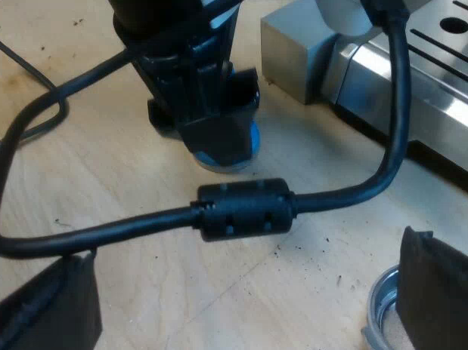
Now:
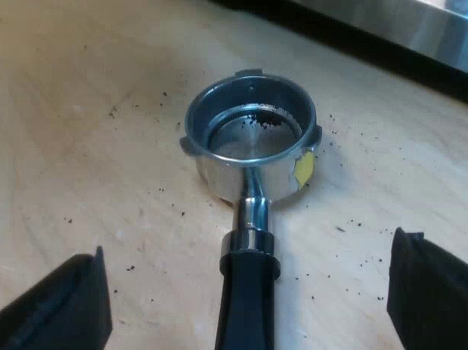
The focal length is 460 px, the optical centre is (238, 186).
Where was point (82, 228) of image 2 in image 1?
out of view
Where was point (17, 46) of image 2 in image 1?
[194, 160]
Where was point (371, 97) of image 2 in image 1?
out of view
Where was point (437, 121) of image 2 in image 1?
out of view
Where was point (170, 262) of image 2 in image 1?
out of view
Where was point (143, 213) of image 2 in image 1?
out of view
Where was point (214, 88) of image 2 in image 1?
[395, 273]
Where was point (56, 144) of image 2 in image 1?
[223, 275]
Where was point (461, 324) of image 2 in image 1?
on the gripper
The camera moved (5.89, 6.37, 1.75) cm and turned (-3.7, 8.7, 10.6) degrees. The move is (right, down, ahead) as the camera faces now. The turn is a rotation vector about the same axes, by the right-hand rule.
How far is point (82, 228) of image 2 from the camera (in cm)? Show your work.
In image 1: out of view, so can't triangulate
Estimated depth ≈ 22.6 cm
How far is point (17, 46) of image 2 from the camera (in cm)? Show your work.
In image 1: (194, 160)
Lens distortion: small
With the camera's turn undone = (194, 160) rotated by (3.7, -8.7, -10.6) degrees = (115, 144)
Shift in x = 115 − 17 = 98 px
Pixels from centre = 115 − 238 = -123 px
Depth = (focal length × move right − pixels from centre × move ahead) ÷ shift = (460 × 5.89 − (-123) × 1.75) ÷ 98 = (2709.4 − (-215.25)) ÷ 98 = 2924.65 ÷ 98 = 29.8 cm
